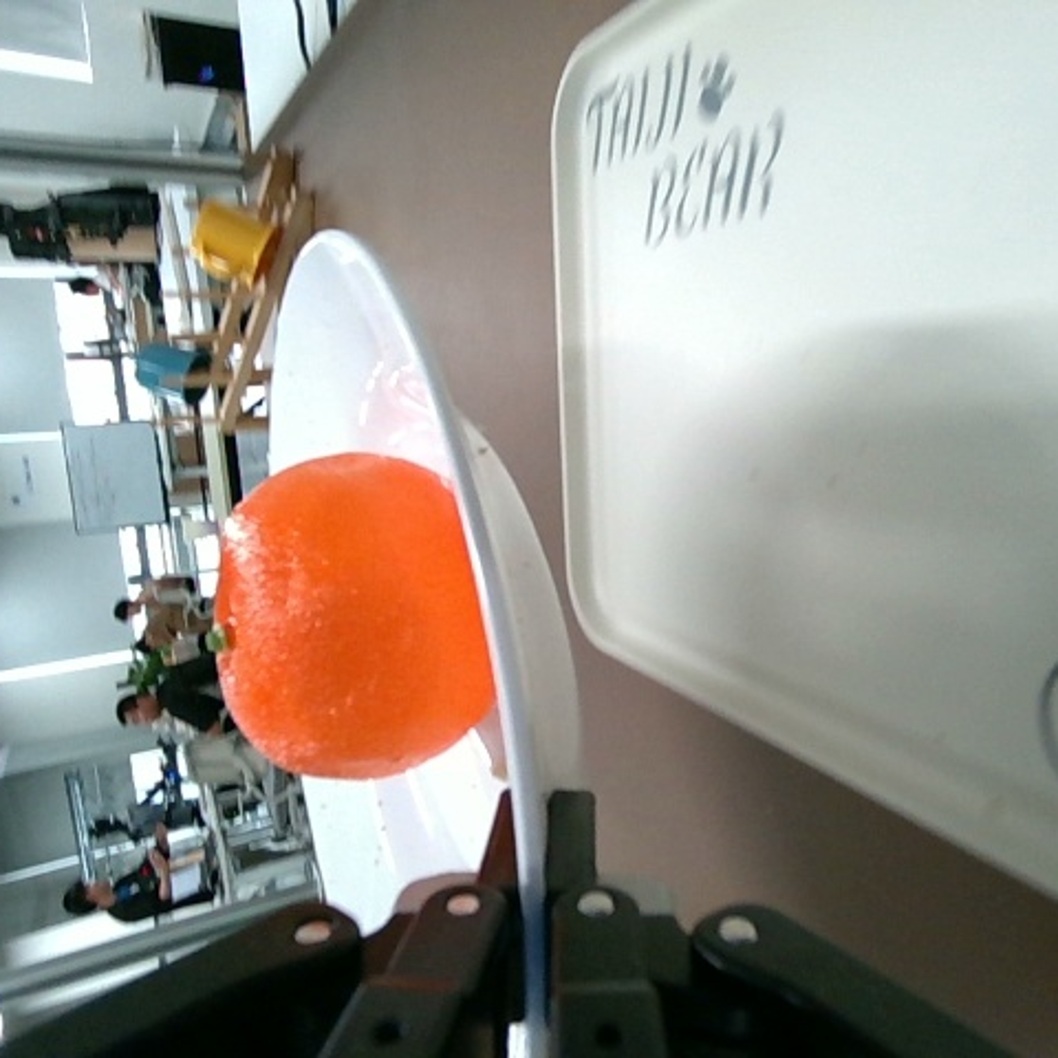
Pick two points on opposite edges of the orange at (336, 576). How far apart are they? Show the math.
Real size ≈ 6.7 cm
Edges: (313, 461), (377, 777)
Size in pixels = √((377 − 313)² + (777 − 461)²) = 322 px
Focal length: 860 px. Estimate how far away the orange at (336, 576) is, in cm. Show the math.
Distance = focal length × real size ÷ size in pixels = 860 × 6.7 ÷ 322 = 17.9 cm
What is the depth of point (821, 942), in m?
0.108
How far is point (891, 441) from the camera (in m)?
0.247
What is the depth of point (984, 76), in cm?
20.7
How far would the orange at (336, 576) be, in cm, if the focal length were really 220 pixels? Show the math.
Distance = focal length × real size ÷ size in pixels = 220 × 6.7 ÷ 322 = 4.6 cm
